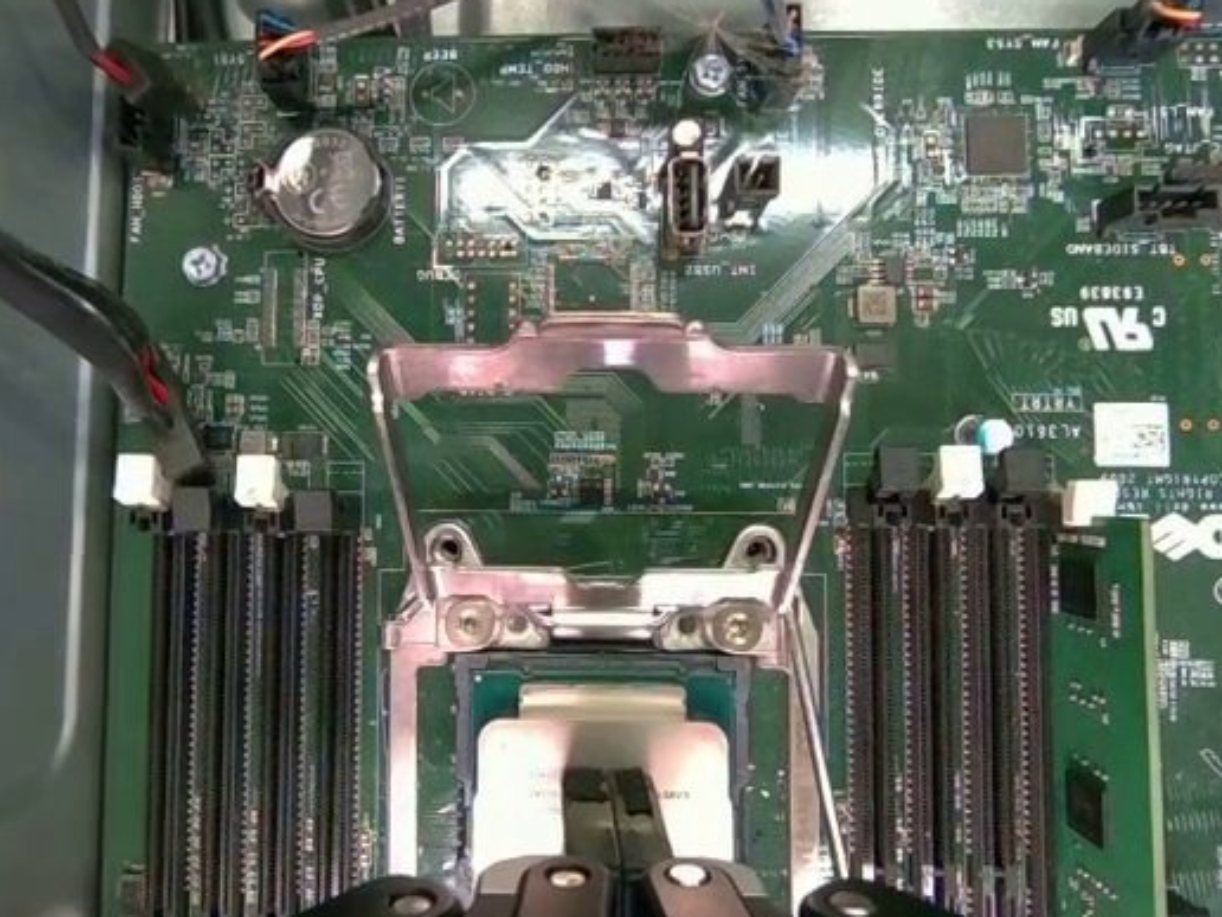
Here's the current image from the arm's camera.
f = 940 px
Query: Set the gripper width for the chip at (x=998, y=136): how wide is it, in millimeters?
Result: 11 mm or so.
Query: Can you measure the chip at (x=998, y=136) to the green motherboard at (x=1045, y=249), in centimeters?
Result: Estimated: 2.3 cm.
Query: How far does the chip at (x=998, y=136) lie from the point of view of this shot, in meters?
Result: Close to 0.171 m.
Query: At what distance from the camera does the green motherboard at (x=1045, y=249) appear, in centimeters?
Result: Its depth is about 16.9 cm.
